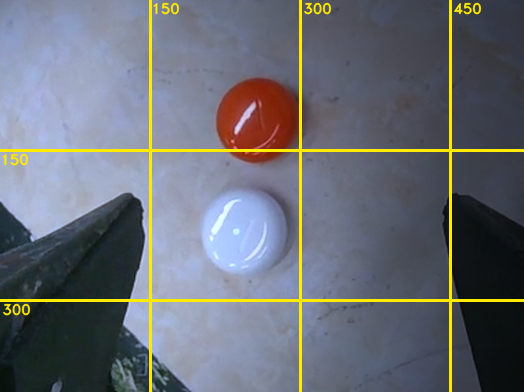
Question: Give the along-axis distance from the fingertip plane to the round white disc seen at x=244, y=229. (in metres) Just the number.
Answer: 0.068

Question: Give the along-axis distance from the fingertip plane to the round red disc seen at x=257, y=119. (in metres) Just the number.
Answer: 0.118

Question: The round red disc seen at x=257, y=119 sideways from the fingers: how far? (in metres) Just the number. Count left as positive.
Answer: 0.025

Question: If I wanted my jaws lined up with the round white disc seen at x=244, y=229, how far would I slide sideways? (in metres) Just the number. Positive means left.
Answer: 0.033

